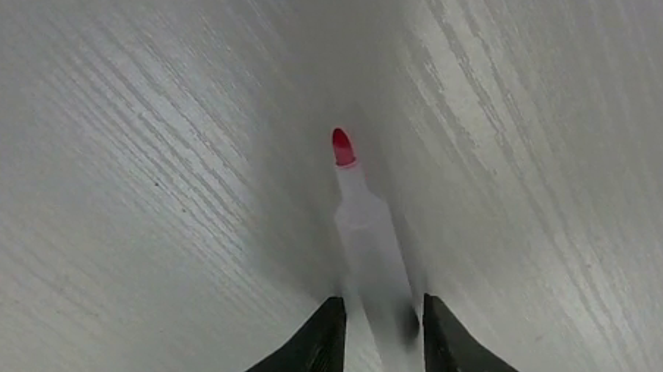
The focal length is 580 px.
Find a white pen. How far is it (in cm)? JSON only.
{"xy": [364, 218], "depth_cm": 13.8}
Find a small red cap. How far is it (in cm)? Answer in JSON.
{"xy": [345, 154], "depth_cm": 12.9}
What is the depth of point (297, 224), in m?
0.137
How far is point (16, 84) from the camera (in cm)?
11.3
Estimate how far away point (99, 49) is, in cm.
11.1
